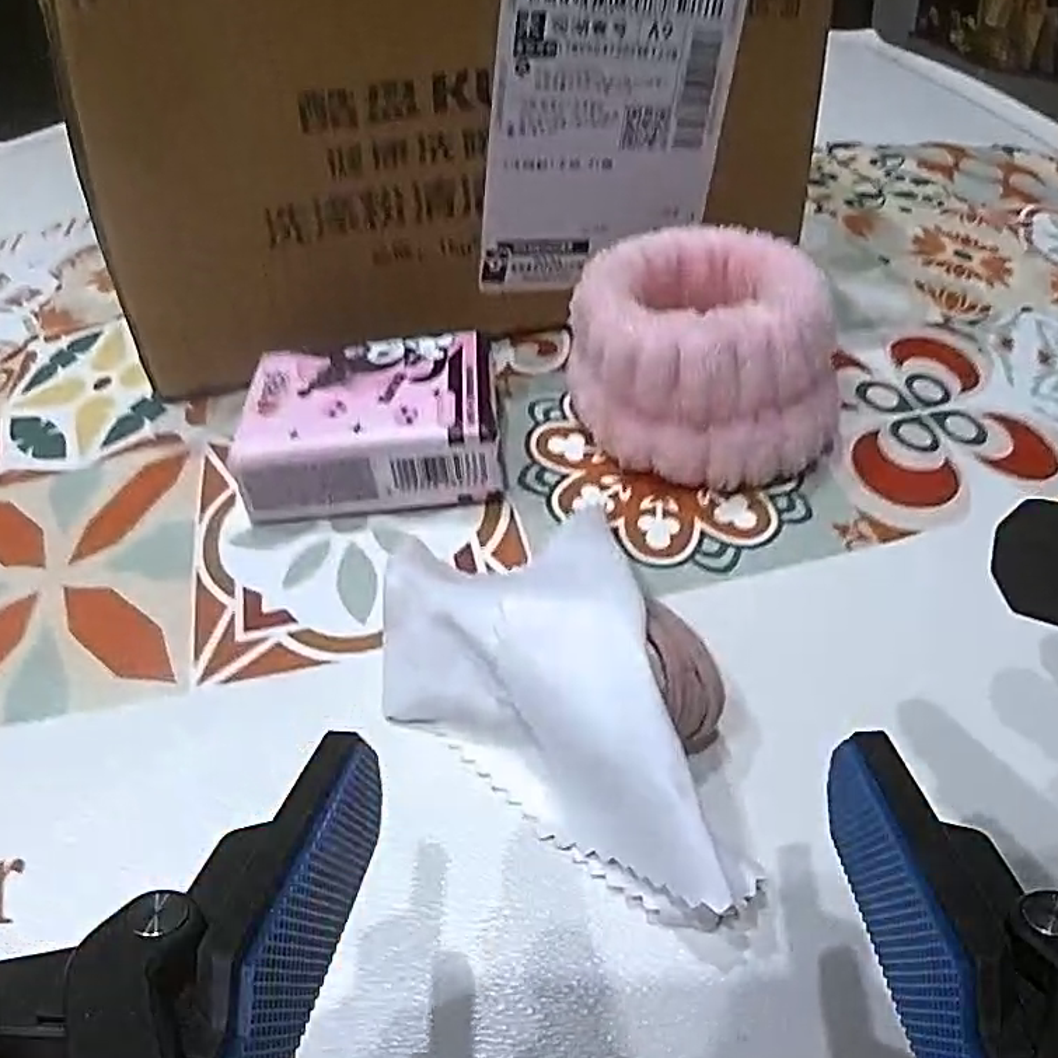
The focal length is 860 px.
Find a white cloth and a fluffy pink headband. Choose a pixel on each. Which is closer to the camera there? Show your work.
White cloth: at (573, 695), depth ≈ 15.2 cm
Fluffy pink headband: at (699, 373), depth ≈ 21.0 cm
Compare the depths: 15.2 < 21.0
Closer: white cloth
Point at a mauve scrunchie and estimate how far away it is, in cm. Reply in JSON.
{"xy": [685, 681], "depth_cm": 15.6}
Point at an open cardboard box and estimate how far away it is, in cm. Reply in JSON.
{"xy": [335, 135], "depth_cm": 21.9}
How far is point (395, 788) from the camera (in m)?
0.17
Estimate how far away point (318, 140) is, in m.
0.22
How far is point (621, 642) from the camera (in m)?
0.15
